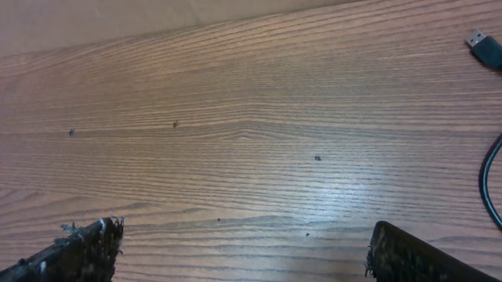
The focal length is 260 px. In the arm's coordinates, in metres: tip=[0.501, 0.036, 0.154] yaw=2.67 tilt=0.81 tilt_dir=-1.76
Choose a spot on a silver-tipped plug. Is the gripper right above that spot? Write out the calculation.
Silver-tipped plug: at (485, 45)
Going straight down, the gripper lands at: (296, 232)
Offset right in the image ≈ 0.187 m
Offset up in the image ≈ 0.168 m
Image right, in the arm's axes = (cos(yaw), sin(yaw)) = (cos(2.67), sin(2.67)) = (-0.891, 0.454)
Image up, in the arm's axes = (-sin(yaw), cos(yaw)) = (-0.454, -0.891)
Move = offset right × image right + offset up × image up = 0.187 × (-0.891, 0.454) + 0.168 × (-0.454, -0.891) = (-0.243, -0.065) m
New position = tip + move = (0.501, 0.036) + (-0.243, -0.065) = (0.258, -0.029) m
Length of the move = √((-0.243)² + (-0.065)²) = 0.252 m
Lined up (within 0.02 m)? 0.252 ≥ 0.02, so no
